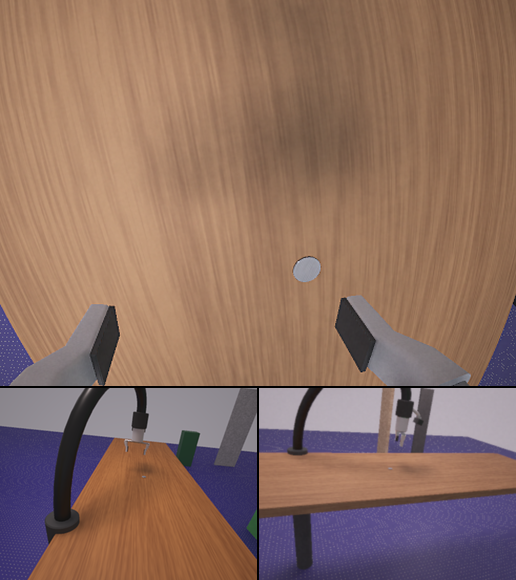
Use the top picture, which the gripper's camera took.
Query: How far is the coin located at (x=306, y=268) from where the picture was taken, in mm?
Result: 223
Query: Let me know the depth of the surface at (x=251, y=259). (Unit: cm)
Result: 21.6
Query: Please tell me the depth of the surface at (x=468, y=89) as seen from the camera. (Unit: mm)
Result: 205
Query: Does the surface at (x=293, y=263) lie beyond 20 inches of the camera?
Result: nope
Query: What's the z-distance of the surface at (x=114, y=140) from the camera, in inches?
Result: 7.1
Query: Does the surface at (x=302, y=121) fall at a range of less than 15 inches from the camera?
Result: yep
